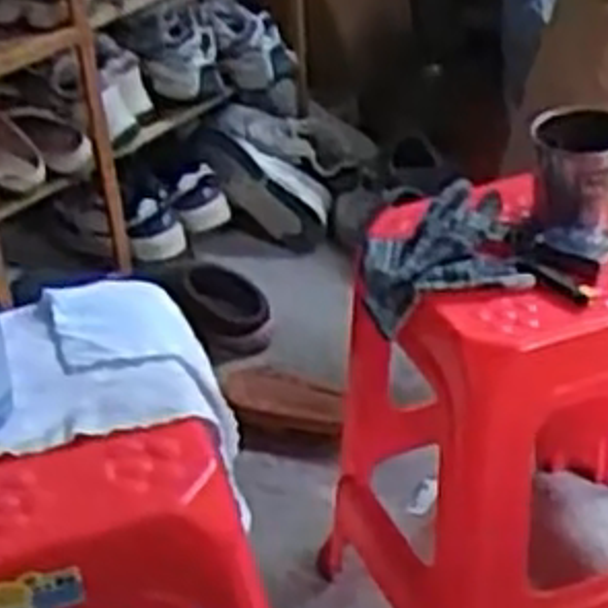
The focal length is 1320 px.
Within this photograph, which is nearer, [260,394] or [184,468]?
[184,468]

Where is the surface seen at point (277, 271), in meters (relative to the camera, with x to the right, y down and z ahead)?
(-0.046, -0.056, 2.327)

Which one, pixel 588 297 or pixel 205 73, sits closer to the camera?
pixel 588 297

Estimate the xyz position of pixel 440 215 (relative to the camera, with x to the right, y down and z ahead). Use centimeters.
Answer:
(13.2, -8.6, 129.5)

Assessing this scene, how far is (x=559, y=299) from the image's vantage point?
1.208m

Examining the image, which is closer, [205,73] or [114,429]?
[114,429]

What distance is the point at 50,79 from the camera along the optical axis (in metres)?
2.083

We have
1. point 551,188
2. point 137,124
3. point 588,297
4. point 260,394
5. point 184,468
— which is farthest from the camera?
point 137,124

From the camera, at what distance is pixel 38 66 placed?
81.86 inches

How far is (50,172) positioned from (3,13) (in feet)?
0.783

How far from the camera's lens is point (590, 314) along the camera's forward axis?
3.883 ft

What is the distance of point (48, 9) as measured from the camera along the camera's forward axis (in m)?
1.975

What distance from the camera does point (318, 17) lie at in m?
2.655

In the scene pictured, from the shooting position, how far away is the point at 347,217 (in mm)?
2343

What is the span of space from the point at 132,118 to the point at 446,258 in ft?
3.579

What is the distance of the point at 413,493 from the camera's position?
1729 mm

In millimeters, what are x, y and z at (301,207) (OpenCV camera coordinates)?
(-3, -166, 2315)

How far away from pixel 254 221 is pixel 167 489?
59.22 inches

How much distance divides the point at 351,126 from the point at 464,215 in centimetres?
123.3

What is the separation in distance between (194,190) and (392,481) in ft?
2.739

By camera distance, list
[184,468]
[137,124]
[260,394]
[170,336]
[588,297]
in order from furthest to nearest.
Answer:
[137,124] → [260,394] → [588,297] → [170,336] → [184,468]

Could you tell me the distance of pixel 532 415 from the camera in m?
1.211

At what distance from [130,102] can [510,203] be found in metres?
1.003
